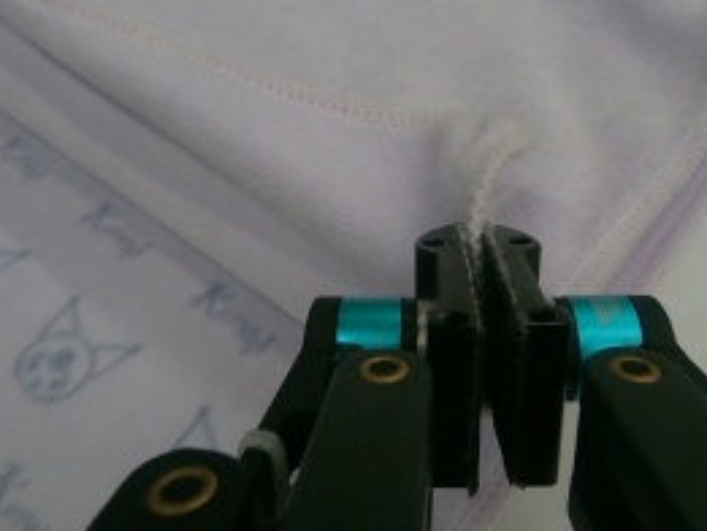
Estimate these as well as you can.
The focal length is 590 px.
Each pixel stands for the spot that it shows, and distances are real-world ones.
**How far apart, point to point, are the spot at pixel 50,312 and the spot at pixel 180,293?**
3.5 centimeters

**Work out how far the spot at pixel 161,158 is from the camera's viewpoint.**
17.4 centimeters

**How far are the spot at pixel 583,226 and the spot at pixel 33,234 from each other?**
15.6 centimeters

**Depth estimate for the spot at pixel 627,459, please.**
5.8 centimeters

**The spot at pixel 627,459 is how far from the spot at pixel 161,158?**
15.1 centimeters

